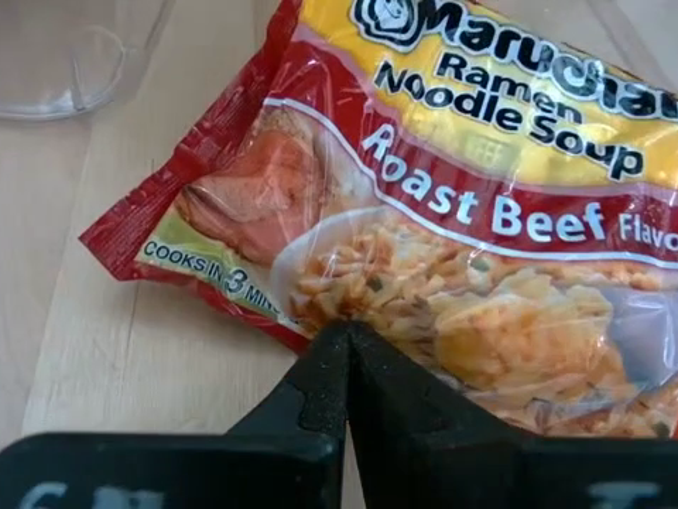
Operator: Tell me how far it is between point [555, 252] and the roast beef packet at [465, 241]. In centimetres, please. Round it. Don't use digits.
Robot: two centimetres
Operator: Say how far point [585, 167] is from point [308, 413]. In centimetres, please. Round it. Don't use digits.
Robot: nine centimetres
Operator: the depth at point [188, 180] in centimetres? Round it. Don't use digits.
Robot: eleven centimetres
Operator: Report the point-to-point distance between point [173, 184] and point [298, 23]. In centimetres, please. Round it. Don't use digits.
Robot: five centimetres
Operator: For this image, is point [506, 293] less than 24 centimetres away from the camera?
Robot: yes
Operator: what is distance of the roast beef packet at [465, 241] to the camera
In centimetres, please. Round it. Don't use digits.
Robot: eleven centimetres
Operator: Check if point [585, 167] is closer to camera than point [308, 413].
Robot: no
Operator: What's the depth of point [555, 252] in this frame in centimetres? Round it. Don't use digits.
Robot: eleven centimetres
